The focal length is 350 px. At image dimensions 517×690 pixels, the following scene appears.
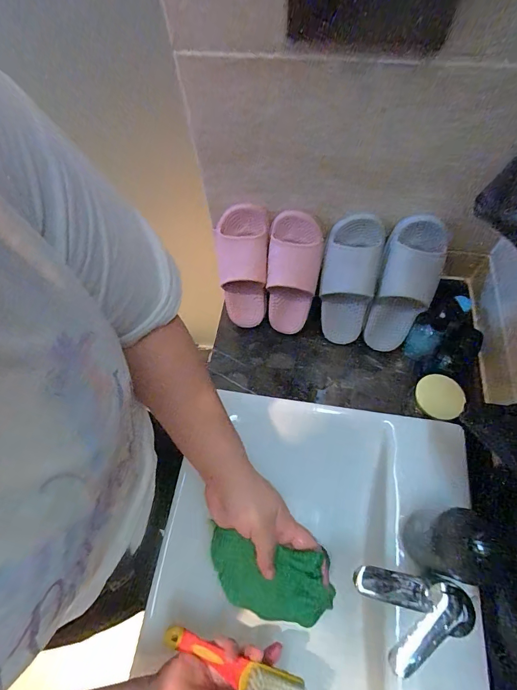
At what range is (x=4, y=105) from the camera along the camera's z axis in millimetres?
182

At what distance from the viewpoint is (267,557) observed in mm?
350

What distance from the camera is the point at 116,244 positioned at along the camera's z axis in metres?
0.287

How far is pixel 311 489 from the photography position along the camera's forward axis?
57.8 centimetres

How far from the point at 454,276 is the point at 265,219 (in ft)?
1.315

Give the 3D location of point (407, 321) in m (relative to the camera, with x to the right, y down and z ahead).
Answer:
(0.295, -0.047, 0.682)

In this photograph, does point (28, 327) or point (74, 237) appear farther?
point (74, 237)

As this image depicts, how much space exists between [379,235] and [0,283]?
0.583 m

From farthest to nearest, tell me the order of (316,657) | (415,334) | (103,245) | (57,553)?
(415,334), (316,657), (103,245), (57,553)

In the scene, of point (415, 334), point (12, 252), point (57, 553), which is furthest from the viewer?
point (415, 334)

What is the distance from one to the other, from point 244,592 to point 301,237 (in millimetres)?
544

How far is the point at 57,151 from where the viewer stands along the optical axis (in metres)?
0.221

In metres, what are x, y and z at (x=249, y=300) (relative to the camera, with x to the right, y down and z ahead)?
(-0.019, -0.093, 0.722)

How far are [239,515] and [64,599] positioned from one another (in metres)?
0.165

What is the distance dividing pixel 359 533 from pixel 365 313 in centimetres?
39.6

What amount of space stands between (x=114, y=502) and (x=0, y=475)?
0.121m

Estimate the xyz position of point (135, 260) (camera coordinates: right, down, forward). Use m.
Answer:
(-0.112, -0.077, 0.316)

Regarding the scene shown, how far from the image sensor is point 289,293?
68.0cm

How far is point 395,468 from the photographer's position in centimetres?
53.8

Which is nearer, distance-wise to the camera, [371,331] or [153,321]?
[153,321]

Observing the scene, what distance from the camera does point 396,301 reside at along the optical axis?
65.1cm

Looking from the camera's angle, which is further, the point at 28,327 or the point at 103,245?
the point at 103,245

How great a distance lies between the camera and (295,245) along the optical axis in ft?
2.116
